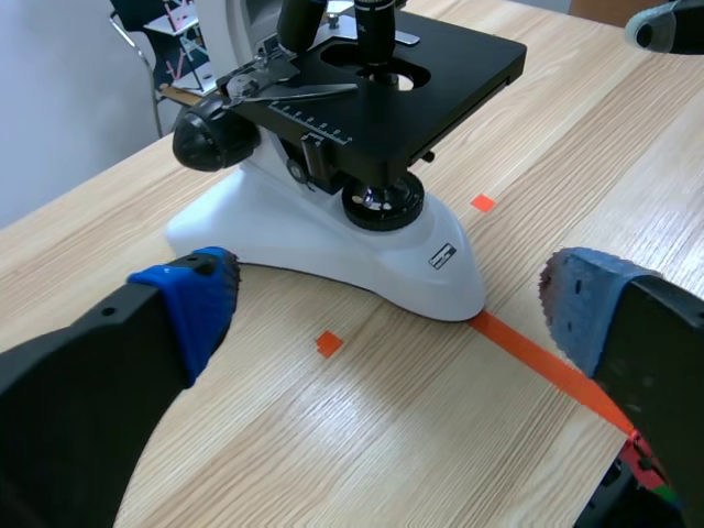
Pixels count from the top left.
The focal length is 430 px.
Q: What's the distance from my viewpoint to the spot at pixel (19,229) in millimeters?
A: Roughly 490 millimetres
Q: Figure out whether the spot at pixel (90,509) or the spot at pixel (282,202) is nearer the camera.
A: The spot at pixel (90,509)
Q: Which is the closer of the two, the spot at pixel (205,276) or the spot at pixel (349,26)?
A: The spot at pixel (205,276)
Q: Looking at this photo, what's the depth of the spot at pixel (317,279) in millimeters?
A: Roughly 401 millimetres
